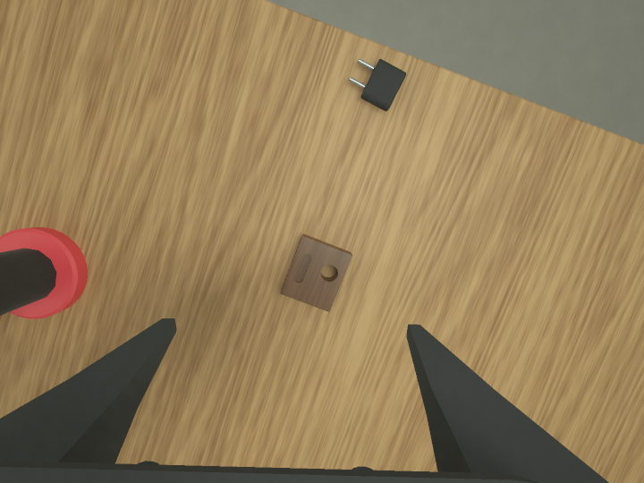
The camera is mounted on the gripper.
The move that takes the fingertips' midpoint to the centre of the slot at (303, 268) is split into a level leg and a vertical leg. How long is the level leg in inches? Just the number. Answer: 1.0
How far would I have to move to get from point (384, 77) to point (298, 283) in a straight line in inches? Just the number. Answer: 8.4
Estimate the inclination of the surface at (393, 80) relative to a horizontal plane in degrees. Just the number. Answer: 0
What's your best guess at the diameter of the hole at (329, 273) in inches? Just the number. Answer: 0.7
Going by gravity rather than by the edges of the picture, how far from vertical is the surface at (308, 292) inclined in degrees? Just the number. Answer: 90
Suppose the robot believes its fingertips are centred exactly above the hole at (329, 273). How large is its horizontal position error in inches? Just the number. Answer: 1.6
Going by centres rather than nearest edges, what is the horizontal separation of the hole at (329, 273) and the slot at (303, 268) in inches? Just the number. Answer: 1.0
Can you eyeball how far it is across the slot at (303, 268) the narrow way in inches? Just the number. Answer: 0.3
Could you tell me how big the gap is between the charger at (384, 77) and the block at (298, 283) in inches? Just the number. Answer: 5.6
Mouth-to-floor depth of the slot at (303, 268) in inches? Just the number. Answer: 0.2
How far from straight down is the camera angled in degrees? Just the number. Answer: 7
